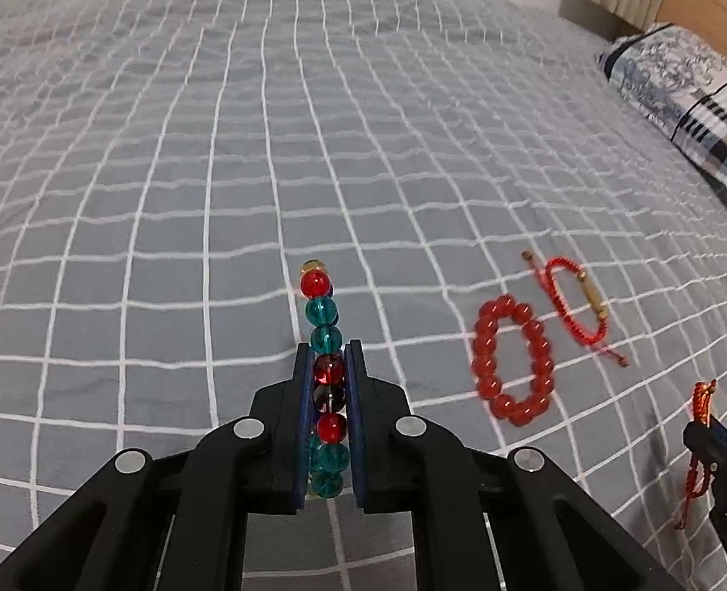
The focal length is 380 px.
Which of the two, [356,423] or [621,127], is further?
[621,127]

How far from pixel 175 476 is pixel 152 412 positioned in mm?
117

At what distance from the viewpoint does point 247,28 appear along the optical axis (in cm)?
48.1

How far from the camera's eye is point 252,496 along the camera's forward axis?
0.063 meters

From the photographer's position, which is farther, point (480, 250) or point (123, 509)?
point (480, 250)

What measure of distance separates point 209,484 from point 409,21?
78.3 cm

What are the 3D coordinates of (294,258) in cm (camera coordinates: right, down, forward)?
(-4.2, -2.2, 22.9)

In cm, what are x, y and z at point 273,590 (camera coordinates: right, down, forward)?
(-3.6, 13.2, 12.9)

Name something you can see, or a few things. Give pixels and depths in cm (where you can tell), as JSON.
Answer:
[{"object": "pillow", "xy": [714, 124]}, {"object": "red cord bracelet", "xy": [575, 302]}, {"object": "bed", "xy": [237, 119], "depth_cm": 32.4}, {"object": "red bead bracelet", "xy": [513, 361]}]

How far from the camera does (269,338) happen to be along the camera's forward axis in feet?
0.641

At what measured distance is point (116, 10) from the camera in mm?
457

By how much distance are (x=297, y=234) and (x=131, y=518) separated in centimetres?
21.0

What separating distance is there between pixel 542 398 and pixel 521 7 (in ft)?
3.597

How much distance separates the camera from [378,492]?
0.214 ft

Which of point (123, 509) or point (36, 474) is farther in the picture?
point (36, 474)

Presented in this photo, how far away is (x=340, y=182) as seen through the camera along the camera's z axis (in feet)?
0.933

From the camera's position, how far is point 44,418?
13.6cm

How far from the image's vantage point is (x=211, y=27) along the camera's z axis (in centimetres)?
47.0
